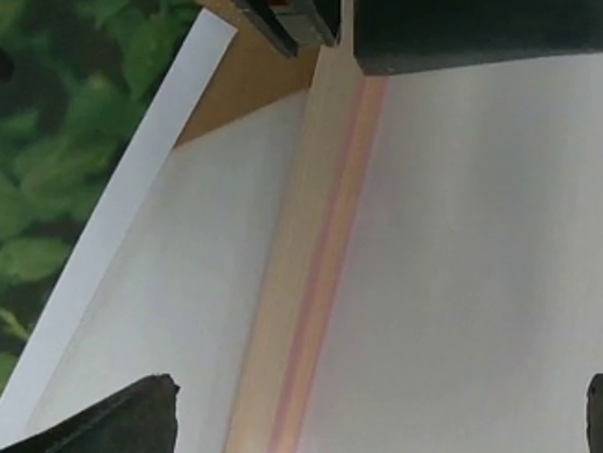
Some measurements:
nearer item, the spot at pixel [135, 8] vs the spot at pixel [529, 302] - The spot at pixel [529, 302].
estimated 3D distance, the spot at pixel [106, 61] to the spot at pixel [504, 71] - 15.6 cm.
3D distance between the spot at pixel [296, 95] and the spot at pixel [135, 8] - 7.5 cm.
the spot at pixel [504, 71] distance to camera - 26.0 cm.
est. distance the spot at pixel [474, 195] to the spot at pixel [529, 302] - 4.4 cm.
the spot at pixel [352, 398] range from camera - 27.3 cm.
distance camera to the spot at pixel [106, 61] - 30.5 cm.
